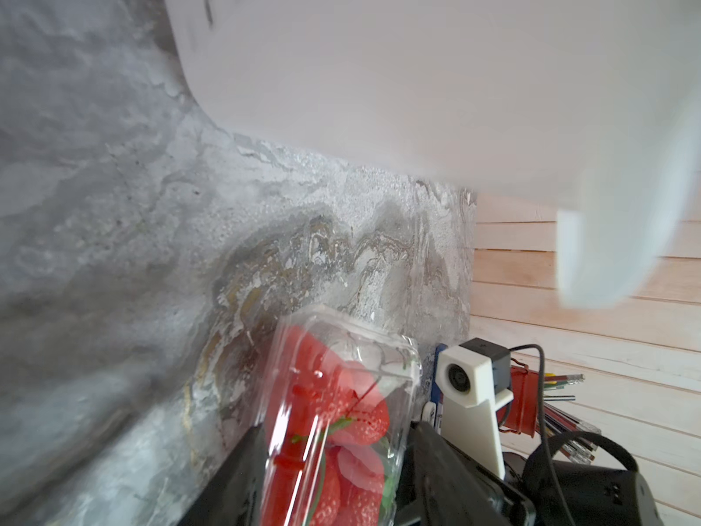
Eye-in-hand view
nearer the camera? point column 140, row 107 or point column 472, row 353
Point column 140, row 107

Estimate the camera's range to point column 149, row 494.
94 mm

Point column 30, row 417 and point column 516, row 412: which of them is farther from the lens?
Point column 516, row 412

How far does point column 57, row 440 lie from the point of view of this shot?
73 mm

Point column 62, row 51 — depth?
70 mm

